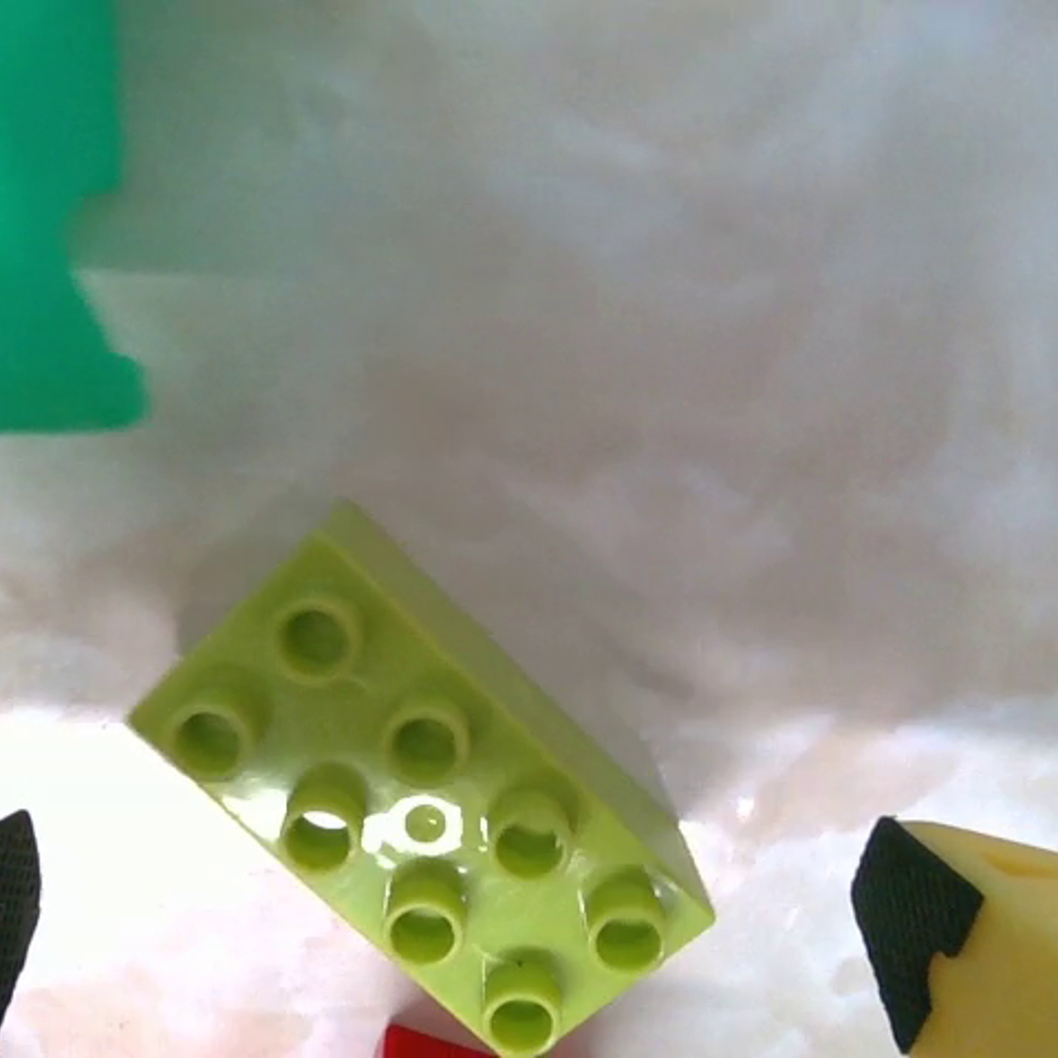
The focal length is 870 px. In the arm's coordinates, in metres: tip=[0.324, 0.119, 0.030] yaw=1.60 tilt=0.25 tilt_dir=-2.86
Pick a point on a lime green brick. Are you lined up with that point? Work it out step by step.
Lime green brick: pixel (351, 715)
Where the gripper would land: (444, 850)
Offset right in the picture ≈ -0.011 m
Offset up in the picture ≈ 0.015 m
Picture right, in the arm's axes = (cos(yaw), sin(yaw)) = (cos(1.60), sin(1.60)) = (-0.029, 1.000)
Picture up, in the arm's axes = (-sin(yaw), cos(yaw)) = (-1.000, -0.029)
Move = offset right · picture right + offset up · picture up = -0.011 · (-0.029, 1.000) + 0.015 · (-1.000, -0.029) = (-0.015, -0.011) m
New position = tip + move = (0.324, 0.119) + (-0.015, -0.011) = (0.309, 0.108) m
Distance to move = √((-0.015)² + (-0.011)²) = 0.019 m
Lined up (within 0.02 m)? 0.019 < 0.02, so yes
